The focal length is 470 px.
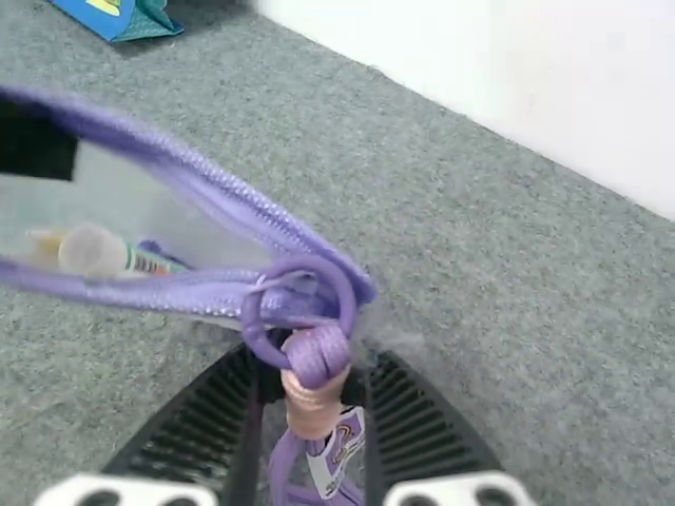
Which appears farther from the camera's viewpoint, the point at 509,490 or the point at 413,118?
the point at 413,118

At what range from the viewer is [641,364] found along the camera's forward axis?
322 mm

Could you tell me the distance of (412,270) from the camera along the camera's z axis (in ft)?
1.146

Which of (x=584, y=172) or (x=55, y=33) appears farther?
(x=55, y=33)

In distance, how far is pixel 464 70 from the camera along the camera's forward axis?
1.449ft

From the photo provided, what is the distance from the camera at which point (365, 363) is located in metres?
0.114

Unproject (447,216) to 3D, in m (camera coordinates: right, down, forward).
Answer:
(0.081, -0.030, 0.385)

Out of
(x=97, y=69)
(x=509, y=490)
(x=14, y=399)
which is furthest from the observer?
(x=97, y=69)

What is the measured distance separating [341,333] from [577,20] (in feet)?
1.201

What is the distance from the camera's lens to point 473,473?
0.080 meters

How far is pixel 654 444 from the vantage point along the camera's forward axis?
0.289 meters

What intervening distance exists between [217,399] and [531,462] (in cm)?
24.0

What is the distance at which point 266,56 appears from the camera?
1.628ft

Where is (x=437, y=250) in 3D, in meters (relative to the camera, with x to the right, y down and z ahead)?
(0.068, -0.003, 0.363)

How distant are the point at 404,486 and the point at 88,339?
0.274 metres

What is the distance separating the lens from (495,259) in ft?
1.193

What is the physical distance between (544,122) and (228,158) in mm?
280

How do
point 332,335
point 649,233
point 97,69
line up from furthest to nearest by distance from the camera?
point 97,69
point 649,233
point 332,335

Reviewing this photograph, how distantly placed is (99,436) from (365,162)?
280 millimetres

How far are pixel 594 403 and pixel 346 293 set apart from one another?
261 millimetres

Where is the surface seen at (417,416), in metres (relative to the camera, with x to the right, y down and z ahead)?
(0.014, 0.033, 0.095)

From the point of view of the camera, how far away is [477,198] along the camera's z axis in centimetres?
40.1

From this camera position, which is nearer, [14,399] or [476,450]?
[476,450]
